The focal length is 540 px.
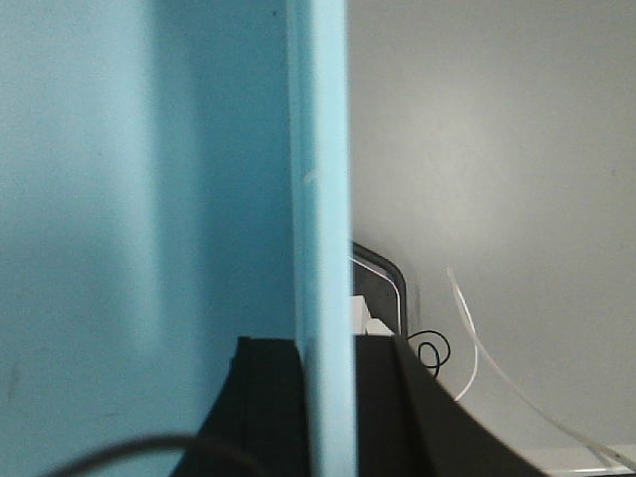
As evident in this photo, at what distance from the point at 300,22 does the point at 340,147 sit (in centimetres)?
3.5

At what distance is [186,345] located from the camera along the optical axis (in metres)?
0.199

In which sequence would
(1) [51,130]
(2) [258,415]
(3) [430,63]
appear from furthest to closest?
(3) [430,63] > (1) [51,130] > (2) [258,415]

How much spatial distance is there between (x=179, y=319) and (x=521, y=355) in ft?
3.167

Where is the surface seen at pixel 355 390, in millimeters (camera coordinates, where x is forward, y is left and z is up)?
(94, -7, -26)

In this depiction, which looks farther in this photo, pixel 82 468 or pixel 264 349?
pixel 82 468

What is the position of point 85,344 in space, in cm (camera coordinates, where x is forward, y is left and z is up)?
(19.5, 8.3, -3.8)

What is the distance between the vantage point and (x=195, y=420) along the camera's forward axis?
0.203 m

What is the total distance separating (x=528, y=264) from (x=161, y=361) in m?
0.960

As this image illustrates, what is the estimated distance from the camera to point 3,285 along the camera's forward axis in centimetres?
19.4

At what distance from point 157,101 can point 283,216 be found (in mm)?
61

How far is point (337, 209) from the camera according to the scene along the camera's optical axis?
9.8cm

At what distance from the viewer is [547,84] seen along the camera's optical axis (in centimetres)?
104.1

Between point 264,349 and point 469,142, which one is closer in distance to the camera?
point 264,349

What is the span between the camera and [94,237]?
19.5 centimetres

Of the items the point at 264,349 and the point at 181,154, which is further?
the point at 181,154

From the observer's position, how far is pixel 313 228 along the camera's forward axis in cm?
10.5

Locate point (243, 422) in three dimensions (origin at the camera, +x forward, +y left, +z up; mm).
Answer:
(88, 12, -30)

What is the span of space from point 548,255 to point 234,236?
0.964 meters

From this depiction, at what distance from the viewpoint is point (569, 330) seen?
1.026 metres

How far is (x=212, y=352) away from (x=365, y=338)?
104 mm

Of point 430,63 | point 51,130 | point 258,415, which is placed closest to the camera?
point 258,415

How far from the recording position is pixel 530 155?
103.3cm
